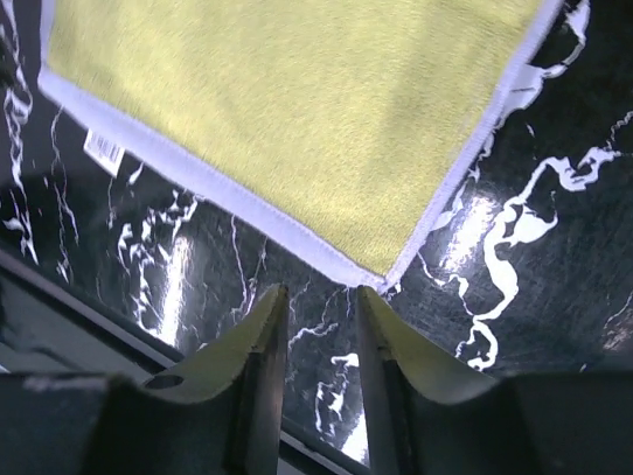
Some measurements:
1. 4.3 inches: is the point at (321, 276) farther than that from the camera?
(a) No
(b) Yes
b
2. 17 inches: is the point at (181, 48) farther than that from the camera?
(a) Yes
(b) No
b
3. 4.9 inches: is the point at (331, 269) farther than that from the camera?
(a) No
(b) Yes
b
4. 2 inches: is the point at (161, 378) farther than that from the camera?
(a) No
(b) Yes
b
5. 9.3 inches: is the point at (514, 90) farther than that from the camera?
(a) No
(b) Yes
a
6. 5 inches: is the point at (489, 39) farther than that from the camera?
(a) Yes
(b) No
a
